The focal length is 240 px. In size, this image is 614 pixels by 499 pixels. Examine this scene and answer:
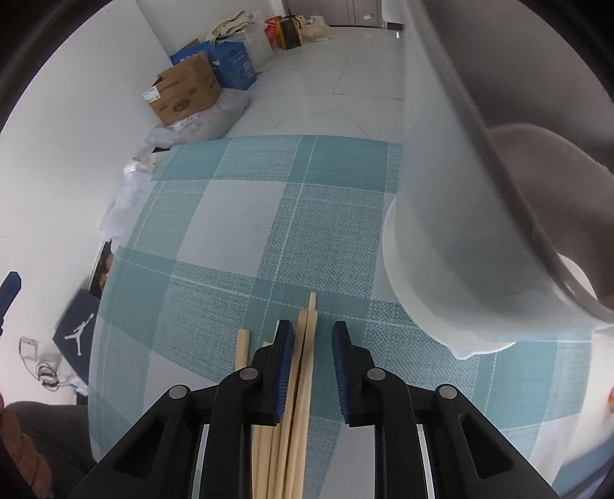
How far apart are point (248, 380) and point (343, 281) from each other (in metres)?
0.075

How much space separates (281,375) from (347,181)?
12.3 cm

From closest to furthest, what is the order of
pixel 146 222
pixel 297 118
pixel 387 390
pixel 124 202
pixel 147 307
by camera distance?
pixel 387 390
pixel 147 307
pixel 146 222
pixel 124 202
pixel 297 118

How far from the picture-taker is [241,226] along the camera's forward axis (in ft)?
0.489

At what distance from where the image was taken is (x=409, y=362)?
0.107 m

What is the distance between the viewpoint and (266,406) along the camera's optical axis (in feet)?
0.197

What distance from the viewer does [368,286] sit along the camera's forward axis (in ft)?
0.407

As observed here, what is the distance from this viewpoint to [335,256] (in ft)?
0.435

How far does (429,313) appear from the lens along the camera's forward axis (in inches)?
3.79

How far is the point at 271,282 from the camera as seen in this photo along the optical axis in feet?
0.436

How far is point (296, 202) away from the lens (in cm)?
14.9

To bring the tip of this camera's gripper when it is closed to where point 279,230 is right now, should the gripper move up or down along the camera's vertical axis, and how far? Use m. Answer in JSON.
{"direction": "up", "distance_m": 0.058}

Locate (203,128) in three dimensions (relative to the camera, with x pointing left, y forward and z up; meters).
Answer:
(0.413, 0.707, 0.511)

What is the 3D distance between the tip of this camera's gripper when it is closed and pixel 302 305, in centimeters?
1.7

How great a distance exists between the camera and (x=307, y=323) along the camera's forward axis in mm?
119

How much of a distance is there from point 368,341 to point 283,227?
8.3cm

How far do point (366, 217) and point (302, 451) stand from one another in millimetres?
138

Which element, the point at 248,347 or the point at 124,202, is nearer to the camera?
the point at 248,347

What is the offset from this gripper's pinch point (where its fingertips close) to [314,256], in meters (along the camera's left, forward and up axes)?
(0.001, 0.005, 0.041)

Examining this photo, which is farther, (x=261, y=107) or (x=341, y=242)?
(x=261, y=107)

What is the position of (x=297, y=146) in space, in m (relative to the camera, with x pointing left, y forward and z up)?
(0.013, 0.166, 0.092)

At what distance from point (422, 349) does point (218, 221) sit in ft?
0.491

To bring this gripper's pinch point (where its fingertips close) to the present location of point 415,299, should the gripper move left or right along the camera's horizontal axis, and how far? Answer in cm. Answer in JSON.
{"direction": "right", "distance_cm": 4.6}

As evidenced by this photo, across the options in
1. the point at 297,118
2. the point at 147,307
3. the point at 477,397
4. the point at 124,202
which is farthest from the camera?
the point at 297,118

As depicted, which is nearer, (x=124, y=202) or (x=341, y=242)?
(x=341, y=242)

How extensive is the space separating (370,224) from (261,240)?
0.220ft

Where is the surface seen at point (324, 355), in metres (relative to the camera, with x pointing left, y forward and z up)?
(-0.005, 0.115, -0.046)
